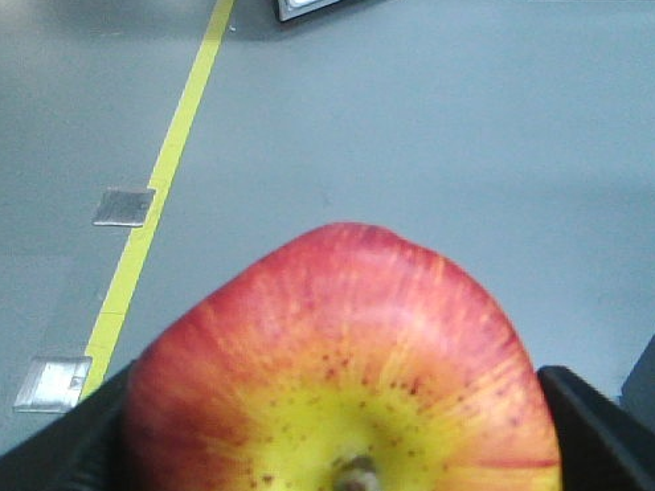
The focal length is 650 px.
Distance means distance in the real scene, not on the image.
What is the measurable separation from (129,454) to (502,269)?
4.275 feet

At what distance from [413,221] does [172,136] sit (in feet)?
2.197

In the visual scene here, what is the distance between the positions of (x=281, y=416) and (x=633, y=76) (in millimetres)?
1841

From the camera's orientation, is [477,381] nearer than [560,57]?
Yes

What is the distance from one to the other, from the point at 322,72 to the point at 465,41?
41.6 cm

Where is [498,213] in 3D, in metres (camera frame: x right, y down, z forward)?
(0.379, -0.070, 1.438)

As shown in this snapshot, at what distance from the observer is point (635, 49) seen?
1.753 meters

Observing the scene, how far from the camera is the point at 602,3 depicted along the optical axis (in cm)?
189.8

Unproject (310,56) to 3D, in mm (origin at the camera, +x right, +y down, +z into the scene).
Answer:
(-49, -535, 1851)

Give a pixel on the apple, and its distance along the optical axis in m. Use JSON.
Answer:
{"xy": [348, 348], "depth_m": 0.098}

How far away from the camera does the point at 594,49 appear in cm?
176.7

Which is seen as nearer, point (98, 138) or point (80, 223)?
point (80, 223)

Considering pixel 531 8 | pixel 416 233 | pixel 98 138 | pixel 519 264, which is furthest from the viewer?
pixel 531 8

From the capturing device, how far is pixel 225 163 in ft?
5.283

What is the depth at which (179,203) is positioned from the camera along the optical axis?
1.538m

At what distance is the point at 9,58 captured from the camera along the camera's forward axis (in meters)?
1.966

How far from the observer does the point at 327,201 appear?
1502 millimetres

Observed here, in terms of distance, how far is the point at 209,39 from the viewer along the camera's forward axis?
76.40 inches
